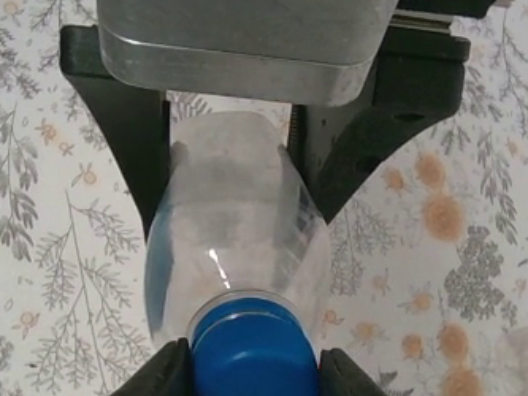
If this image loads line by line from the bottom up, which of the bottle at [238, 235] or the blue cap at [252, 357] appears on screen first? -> the blue cap
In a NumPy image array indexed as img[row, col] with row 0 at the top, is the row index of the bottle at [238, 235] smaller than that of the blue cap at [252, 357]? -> yes
